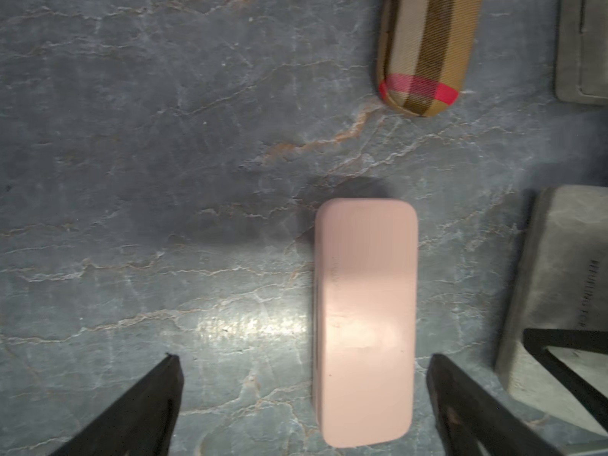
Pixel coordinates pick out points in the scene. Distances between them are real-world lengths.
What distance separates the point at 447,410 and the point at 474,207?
0.577 feet

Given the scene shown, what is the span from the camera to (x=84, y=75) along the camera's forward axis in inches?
6.25

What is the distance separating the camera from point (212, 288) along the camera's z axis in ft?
0.603

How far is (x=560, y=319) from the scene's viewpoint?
0.198 meters

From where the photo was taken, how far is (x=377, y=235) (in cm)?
16.9

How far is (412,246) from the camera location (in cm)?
17.4

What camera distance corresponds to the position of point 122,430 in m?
0.065

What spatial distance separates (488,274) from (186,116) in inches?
10.49

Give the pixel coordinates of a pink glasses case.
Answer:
(364,315)

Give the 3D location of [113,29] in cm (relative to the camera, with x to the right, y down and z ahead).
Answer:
(-12.3, -12.0, 15.9)

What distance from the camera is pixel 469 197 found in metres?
0.214

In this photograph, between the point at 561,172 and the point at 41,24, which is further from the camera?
the point at 561,172

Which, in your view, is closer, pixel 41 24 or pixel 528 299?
pixel 41 24

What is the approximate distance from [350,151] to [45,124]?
202mm

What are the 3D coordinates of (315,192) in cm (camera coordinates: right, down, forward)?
(0.8, -2.5, 19.1)

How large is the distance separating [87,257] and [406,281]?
0.215m

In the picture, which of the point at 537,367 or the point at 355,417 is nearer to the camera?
the point at 355,417

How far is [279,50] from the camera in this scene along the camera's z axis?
0.584 feet
